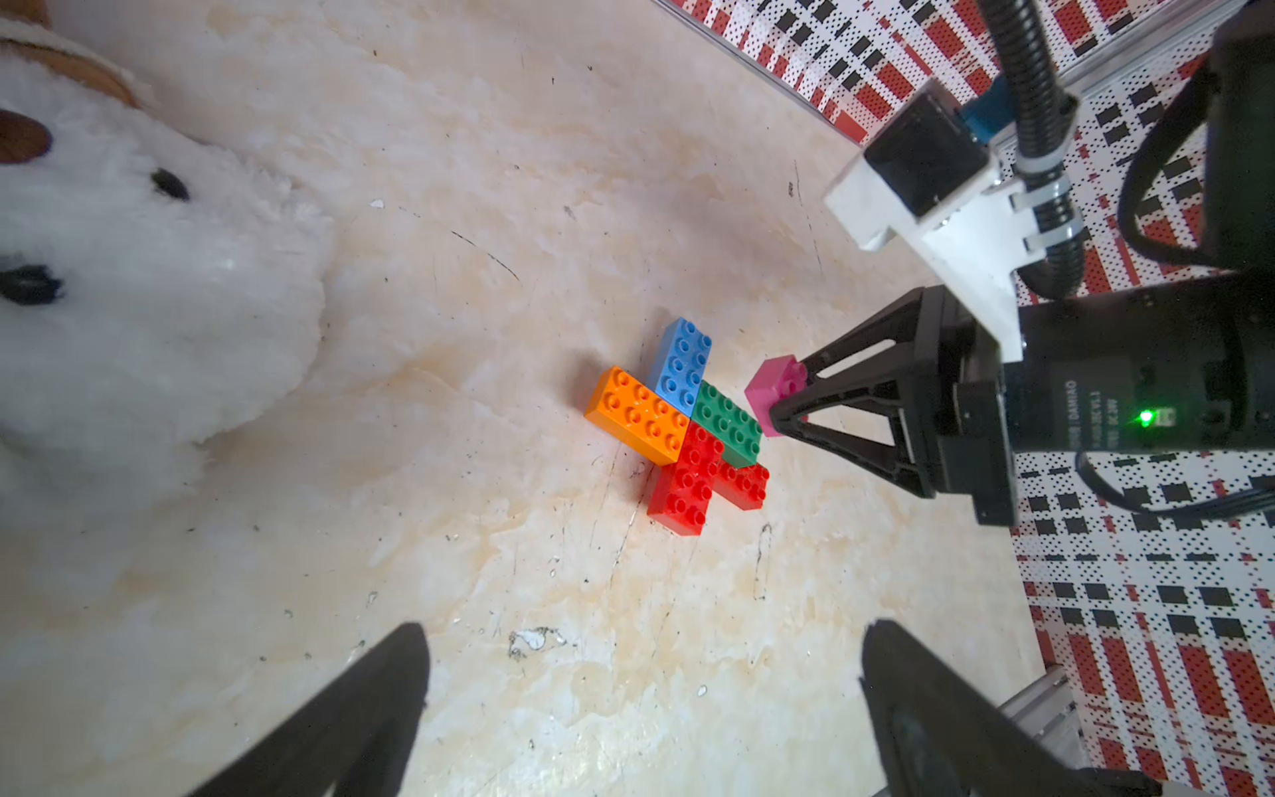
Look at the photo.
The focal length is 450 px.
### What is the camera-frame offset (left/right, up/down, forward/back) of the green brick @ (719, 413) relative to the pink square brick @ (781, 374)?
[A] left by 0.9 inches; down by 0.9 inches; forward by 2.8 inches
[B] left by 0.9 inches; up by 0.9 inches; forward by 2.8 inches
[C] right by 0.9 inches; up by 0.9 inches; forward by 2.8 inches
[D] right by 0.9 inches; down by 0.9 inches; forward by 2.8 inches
[A]

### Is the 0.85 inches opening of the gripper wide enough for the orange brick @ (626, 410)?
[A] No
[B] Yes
[A]

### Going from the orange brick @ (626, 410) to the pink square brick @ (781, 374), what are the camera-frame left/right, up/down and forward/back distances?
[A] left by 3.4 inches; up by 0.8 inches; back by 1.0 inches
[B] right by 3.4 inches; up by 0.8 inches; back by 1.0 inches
[B]

